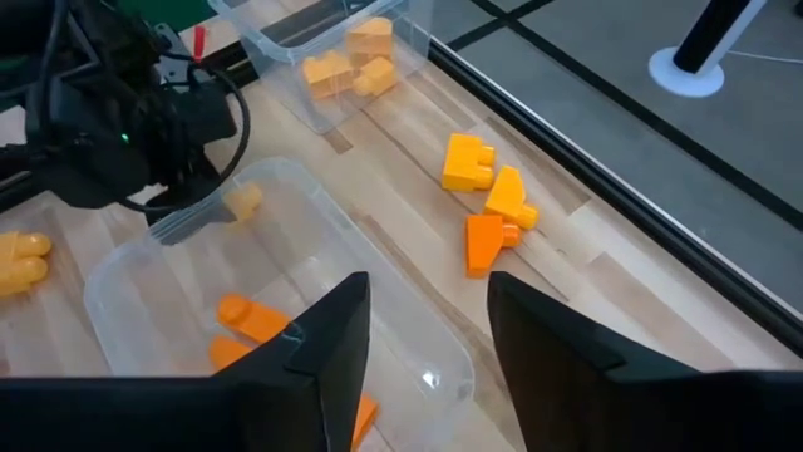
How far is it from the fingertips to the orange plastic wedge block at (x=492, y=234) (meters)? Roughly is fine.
Roughly 0.34m
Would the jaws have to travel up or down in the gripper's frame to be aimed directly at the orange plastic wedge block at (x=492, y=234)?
Down
